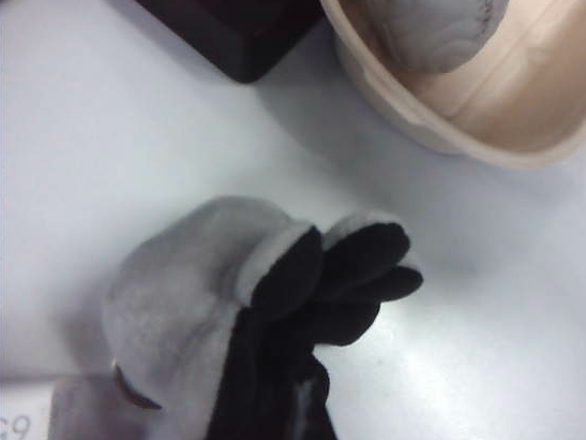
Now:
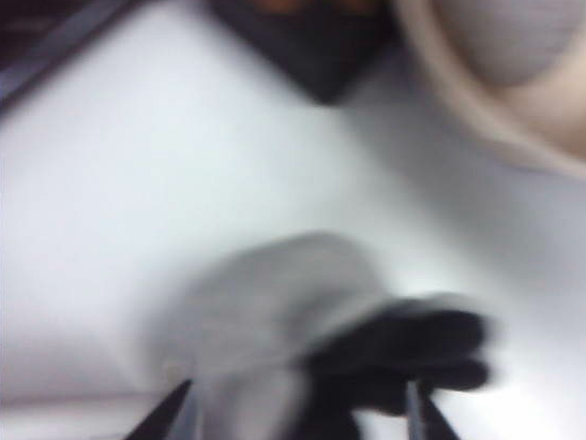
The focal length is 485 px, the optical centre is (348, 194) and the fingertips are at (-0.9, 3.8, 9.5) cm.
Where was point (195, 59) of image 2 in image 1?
[97, 30]
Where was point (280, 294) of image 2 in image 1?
[201, 260]
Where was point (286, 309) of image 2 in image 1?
[208, 274]
